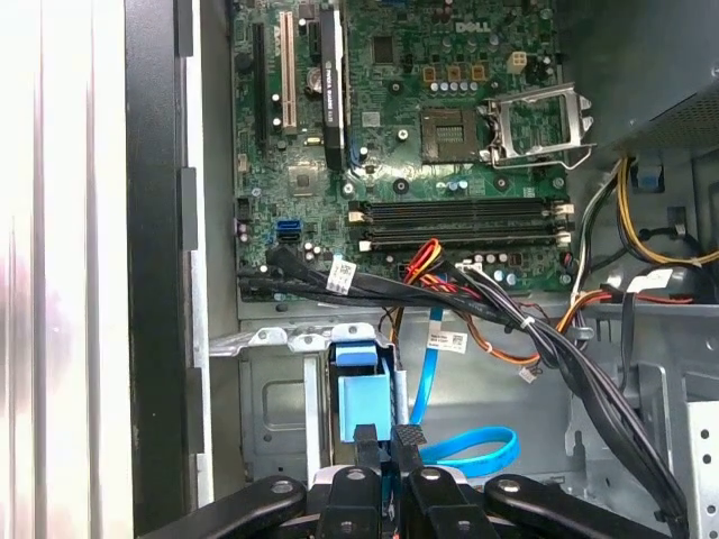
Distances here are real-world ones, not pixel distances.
measured distance the spot at pixel column 339, row 131 to the spot at pixel column 349, row 274:
0.084 m
closer to viewer the spot at pixel column 238, row 382 vs the spot at pixel column 349, row 274:
The spot at pixel column 349, row 274
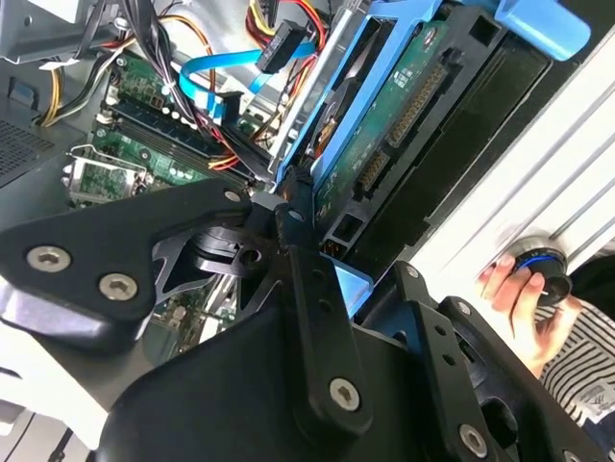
measured distance the spot at pixel column 67, row 140 to the spot at pixel column 369, row 305:
0.349 m
closer to viewer the spot at pixel column 563, row 117 vs the spot at pixel column 420, row 322:
The spot at pixel column 420, row 322
